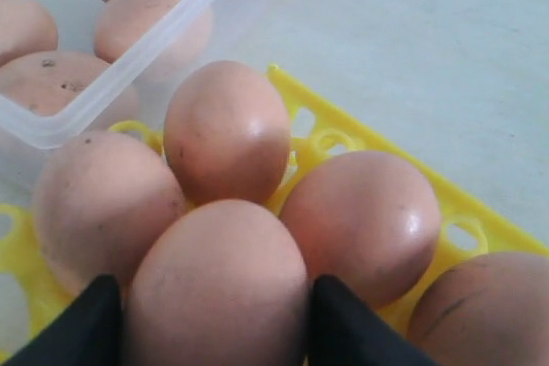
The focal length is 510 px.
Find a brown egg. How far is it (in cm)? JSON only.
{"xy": [218, 302], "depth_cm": 9.3}
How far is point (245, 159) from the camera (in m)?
0.147
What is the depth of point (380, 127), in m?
0.239
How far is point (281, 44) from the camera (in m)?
0.269
